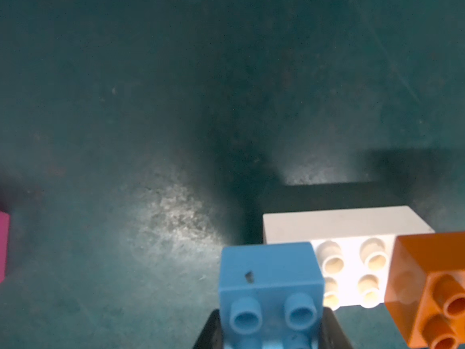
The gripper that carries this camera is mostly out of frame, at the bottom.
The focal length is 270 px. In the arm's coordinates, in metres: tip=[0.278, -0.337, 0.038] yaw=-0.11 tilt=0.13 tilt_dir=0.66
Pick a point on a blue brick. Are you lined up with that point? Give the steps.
Blue brick: pixel (270, 277)
Going straight down, the gripper lands at: (269, 331)
Error right in the picture ≈ 0.000 m
Error up in the picture ≈ 0.028 m
Picture right, in the arm's axes = (cos(yaw), sin(yaw)) = (cos(-0.11), sin(-0.11)) = (0.994, -0.110)
Picture up, in the arm's axes = (-sin(yaw), cos(yaw)) = (0.110, 0.994)
Move = error right * picture right + error up * picture up = 0.000 * (0.994, -0.110) + 0.028 * (0.110, 0.994) = (0.003, 0.028) m
New position = tip + move = (0.278, -0.337) + (0.003, 0.028) = (0.281, -0.309) m
Length of the move = sqrt(0.003^2 + 0.028^2) = 0.028 m
Lined up (within 0.02 m)? 0.028 >= 0.02, so no
